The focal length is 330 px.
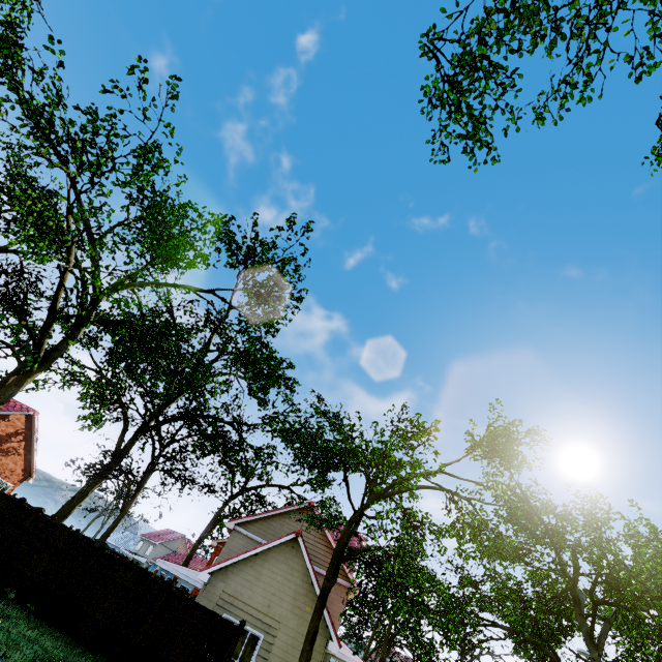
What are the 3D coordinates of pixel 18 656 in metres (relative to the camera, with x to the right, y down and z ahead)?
(-7.67, 7.98, 8.12)

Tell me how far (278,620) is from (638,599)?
44.3 ft

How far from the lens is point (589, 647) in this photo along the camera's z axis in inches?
415

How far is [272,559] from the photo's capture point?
1631 cm

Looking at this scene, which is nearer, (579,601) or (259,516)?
(579,601)

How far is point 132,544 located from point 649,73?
98545 millimetres

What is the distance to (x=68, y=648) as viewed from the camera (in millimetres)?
9961

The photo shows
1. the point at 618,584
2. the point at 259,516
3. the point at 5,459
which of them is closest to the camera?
the point at 618,584

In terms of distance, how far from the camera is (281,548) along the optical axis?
54.6 feet

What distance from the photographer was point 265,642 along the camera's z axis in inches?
562

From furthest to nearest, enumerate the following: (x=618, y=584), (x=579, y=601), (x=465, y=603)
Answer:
(x=465, y=603) > (x=579, y=601) > (x=618, y=584)

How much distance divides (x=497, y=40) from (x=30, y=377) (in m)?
19.2

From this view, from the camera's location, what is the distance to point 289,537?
16.8 m

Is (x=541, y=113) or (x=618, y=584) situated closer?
(x=618, y=584)

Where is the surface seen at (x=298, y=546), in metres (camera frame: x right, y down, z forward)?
(-1.65, 10.95, 16.81)

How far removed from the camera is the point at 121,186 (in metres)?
7.11

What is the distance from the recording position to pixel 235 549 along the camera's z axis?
20.5 m

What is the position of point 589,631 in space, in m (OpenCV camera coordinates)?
(8.40, 9.78, 10.77)

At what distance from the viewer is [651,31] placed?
11141 millimetres

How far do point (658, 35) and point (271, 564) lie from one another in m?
27.0

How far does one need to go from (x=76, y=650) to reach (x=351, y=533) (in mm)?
9469

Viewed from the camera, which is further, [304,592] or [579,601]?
[304,592]

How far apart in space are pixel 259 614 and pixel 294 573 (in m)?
2.11
